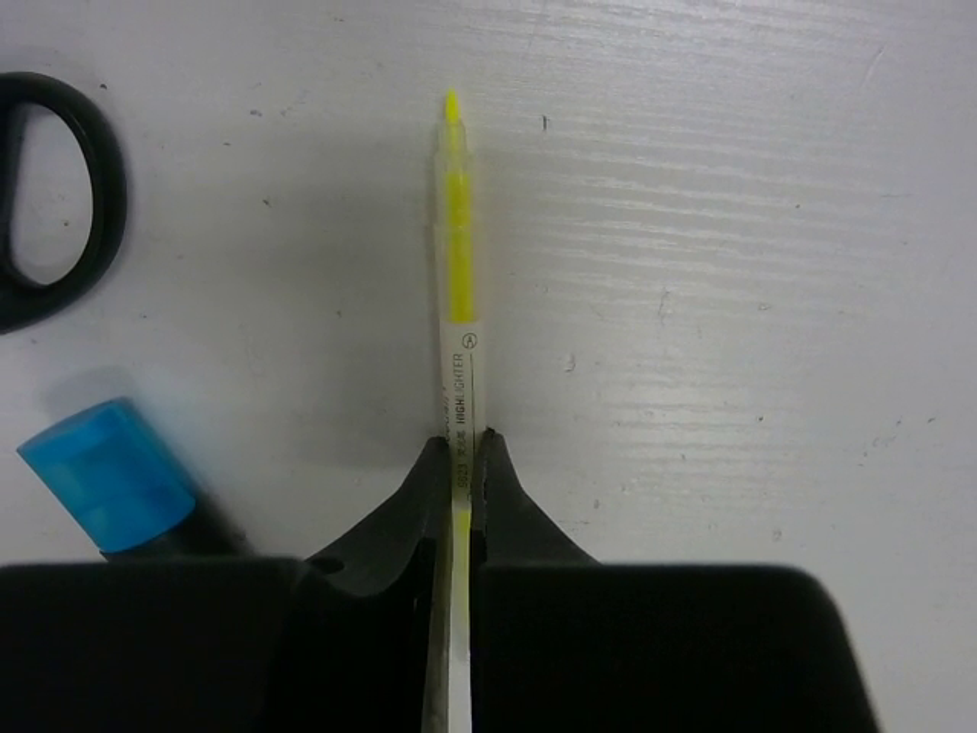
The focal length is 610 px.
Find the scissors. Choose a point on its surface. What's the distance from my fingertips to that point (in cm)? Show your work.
Where the fingertips would meet: at (470, 448), depth ≈ 14.9 cm
Scissors: at (28, 301), depth ≈ 13.1 cm
Forward = object depth - fingertip depth = 13.1 - 14.9 = -1.8 cm
Right of the fingertips ≈ -9.6 cm
Down from the fingertips ≈ -3.4 cm
Distance = √(forward² + right² + down²) = √((-1.8)² + (-9.6)² + (-3.4)²) = 10.3 cm
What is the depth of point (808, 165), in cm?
12.3
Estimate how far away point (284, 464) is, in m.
0.15
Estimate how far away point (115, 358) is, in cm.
14.2
